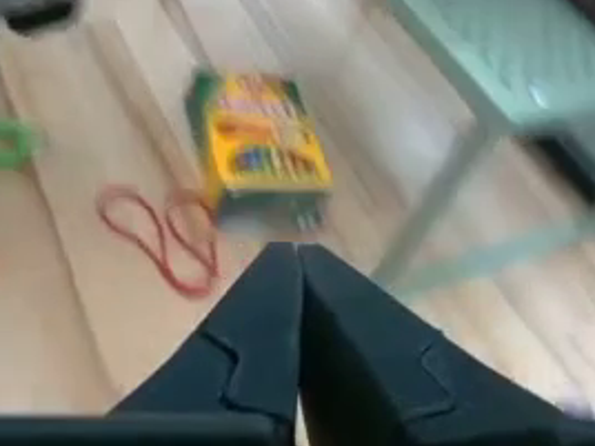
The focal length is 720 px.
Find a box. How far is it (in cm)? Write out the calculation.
Pixel: (267, 169)
Endpoints: (199, 161), (317, 137)
Span in the image = sqrt((317 - 199)^2 + (161 - 137)^2) = 120 px
Real span ≈ 7.9 cm
Depth = focal length * real span / span in the image = 720 * 7.9 / 120 = 47.4 cm
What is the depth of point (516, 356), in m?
0.425
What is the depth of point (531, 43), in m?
0.372
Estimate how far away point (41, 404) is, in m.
0.326
